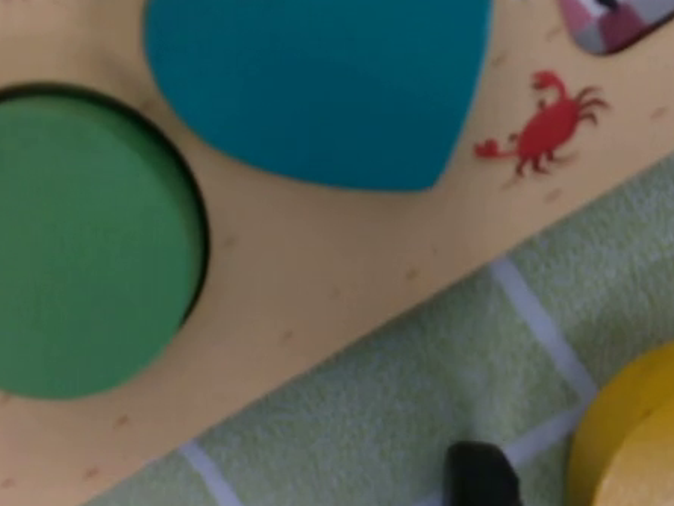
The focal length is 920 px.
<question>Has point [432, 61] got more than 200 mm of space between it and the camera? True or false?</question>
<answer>false</answer>
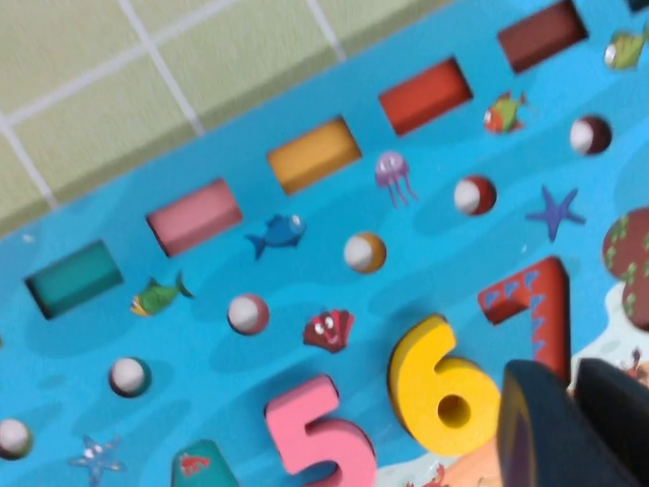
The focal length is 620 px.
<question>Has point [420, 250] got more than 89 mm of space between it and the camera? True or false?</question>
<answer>true</answer>
